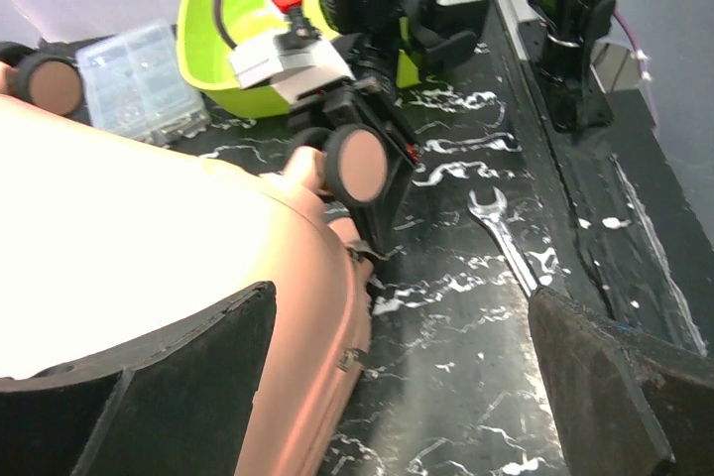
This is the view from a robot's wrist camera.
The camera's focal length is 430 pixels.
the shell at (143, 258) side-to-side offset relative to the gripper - 133 mm to the left
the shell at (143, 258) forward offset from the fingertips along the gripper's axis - 52 mm
